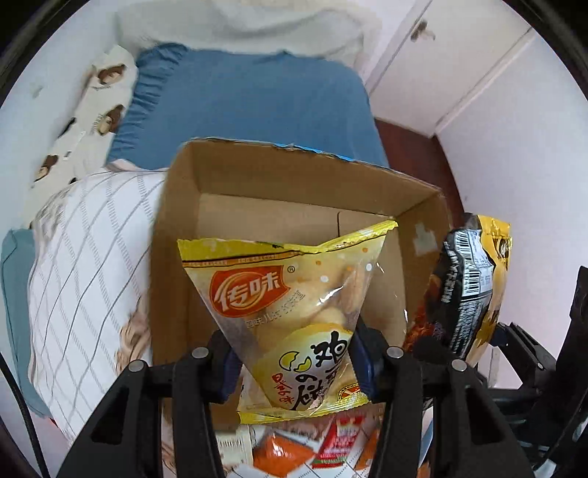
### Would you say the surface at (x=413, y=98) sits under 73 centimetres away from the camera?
no

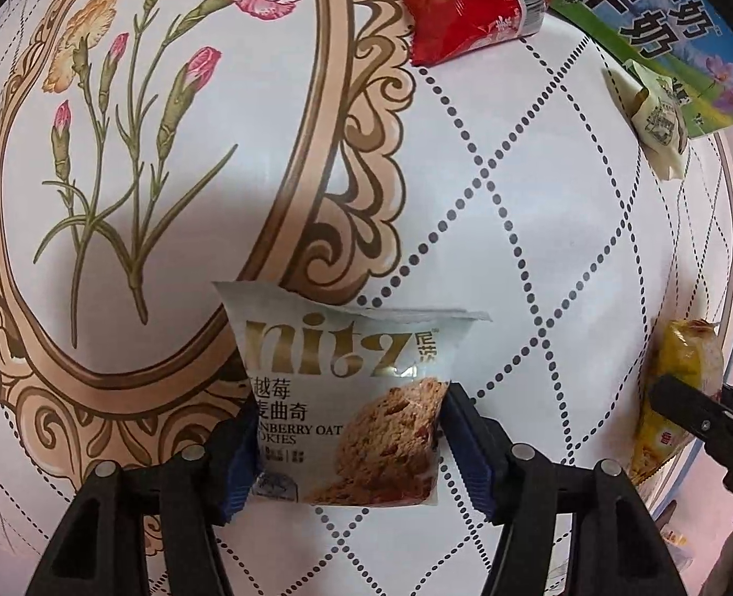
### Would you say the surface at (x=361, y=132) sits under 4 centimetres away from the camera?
no

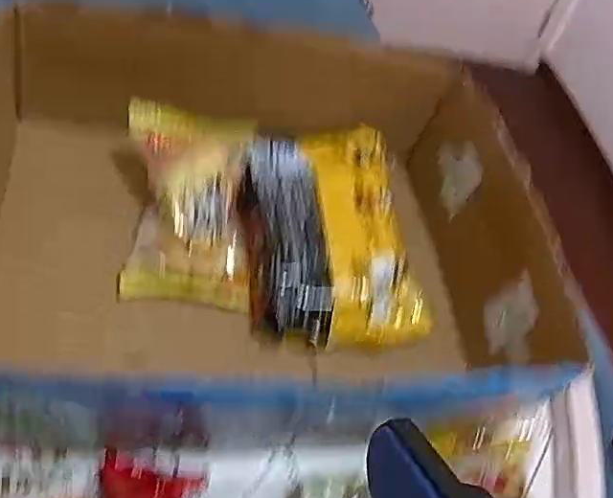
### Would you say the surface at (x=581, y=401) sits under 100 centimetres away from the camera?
yes

